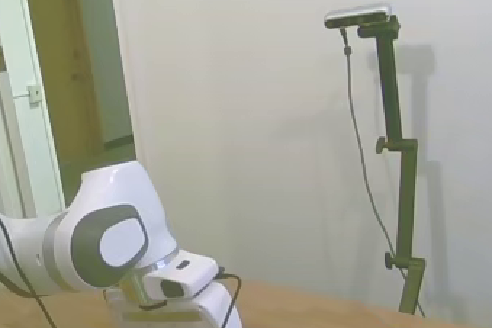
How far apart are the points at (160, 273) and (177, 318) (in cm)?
7.0
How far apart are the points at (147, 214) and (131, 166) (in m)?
0.061
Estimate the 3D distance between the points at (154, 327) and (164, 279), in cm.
9.9
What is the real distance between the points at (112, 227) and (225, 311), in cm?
17.5
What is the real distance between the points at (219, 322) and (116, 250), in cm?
15.4
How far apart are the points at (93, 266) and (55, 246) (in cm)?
4.8
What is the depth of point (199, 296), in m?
0.670
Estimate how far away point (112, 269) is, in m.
0.616
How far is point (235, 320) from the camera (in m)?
0.688
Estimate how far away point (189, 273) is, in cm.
67.8
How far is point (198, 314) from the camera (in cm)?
69.1
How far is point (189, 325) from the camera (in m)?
0.704
